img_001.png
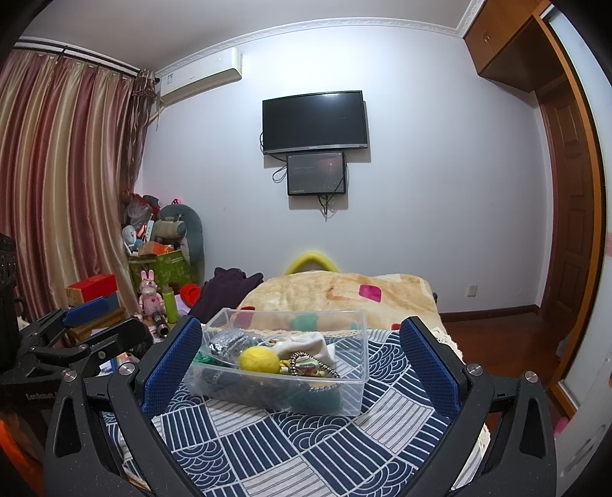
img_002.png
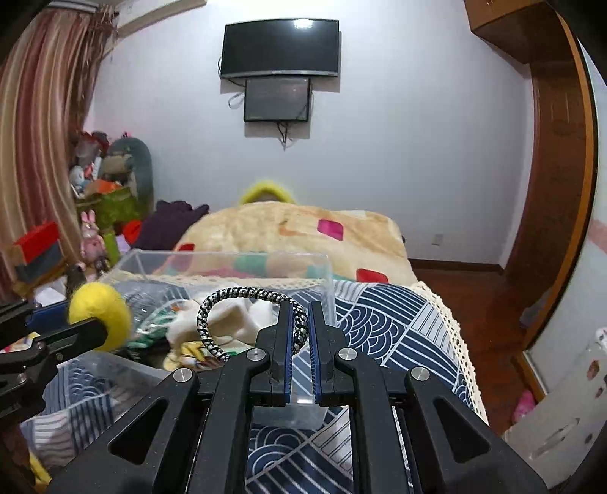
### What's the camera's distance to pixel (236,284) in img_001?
Somewhere near 97.2 cm.

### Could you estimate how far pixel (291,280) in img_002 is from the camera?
24.3 cm.

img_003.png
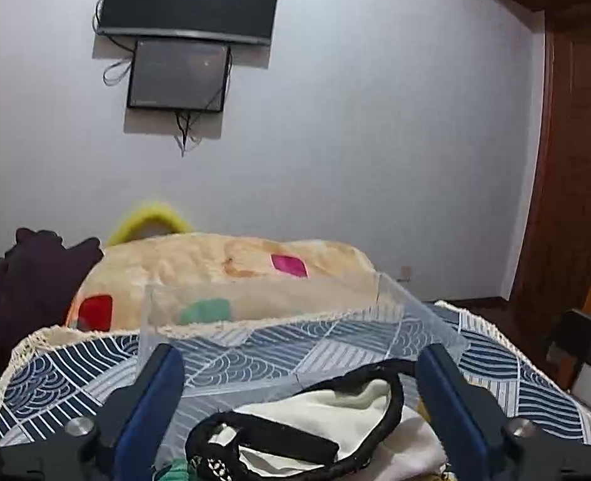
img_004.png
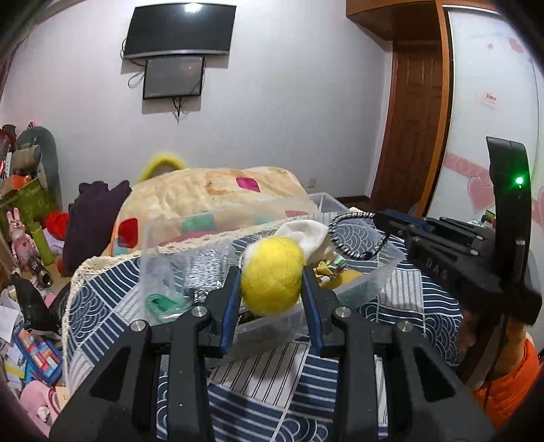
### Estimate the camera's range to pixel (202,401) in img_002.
About 6.4 cm.

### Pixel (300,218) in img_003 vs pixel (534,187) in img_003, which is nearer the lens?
That's pixel (300,218) in img_003.

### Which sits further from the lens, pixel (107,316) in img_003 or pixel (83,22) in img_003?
Pixel (83,22) in img_003, by depth.

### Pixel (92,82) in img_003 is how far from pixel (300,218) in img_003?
Around 111.9 cm, point to point.

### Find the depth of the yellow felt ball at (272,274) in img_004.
I'd say 11.0 cm.

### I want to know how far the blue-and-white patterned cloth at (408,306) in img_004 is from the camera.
It's roughly 21.5 cm from the lens.

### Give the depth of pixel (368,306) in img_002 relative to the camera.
Its depth is about 25.1 cm.

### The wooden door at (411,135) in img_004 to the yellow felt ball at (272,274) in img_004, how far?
Around 223.3 cm, point to point.

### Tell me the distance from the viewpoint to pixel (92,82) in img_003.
The depth is 134.0 cm.

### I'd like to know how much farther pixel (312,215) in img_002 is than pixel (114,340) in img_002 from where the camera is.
67.6 cm, approximately.

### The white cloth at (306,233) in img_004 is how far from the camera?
Roughly 21.7 cm from the viewpoint.

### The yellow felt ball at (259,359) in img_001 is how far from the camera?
The depth is 25.5 cm.

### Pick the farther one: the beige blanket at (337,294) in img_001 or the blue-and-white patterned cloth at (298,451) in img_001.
I'd go with the beige blanket.

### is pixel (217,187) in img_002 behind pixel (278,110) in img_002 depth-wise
Yes.

